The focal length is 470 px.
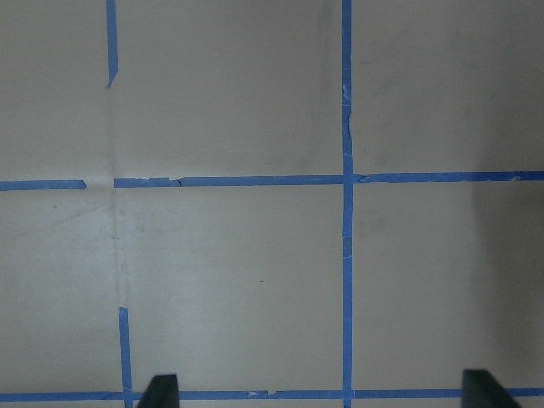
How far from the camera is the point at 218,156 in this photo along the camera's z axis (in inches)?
19.44

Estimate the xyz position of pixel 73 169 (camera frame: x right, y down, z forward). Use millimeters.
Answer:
(-211, -37, 500)

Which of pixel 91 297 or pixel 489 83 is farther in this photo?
pixel 91 297

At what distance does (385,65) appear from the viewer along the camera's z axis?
0.480m

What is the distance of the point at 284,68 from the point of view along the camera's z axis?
0.484 meters

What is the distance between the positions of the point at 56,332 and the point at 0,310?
66 mm

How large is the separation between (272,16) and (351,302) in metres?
0.312

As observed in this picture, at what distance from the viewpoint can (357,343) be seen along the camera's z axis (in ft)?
1.658

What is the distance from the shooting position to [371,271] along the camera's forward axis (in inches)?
19.61

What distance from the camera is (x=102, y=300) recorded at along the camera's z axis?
0.512 m

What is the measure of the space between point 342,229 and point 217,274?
0.471ft

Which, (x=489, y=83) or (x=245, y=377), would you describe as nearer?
(x=489, y=83)

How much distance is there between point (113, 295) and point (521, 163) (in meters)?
0.459

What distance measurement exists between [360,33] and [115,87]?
25.9cm

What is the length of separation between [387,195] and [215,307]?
0.727 ft

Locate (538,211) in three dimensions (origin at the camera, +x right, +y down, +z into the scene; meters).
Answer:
(0.283, 0.008, 0.486)

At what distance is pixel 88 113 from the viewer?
0.495 meters

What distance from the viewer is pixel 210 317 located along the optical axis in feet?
1.669

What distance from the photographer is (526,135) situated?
48.0 centimetres

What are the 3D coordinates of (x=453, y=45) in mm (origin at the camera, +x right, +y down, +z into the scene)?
(186, -162, 475)
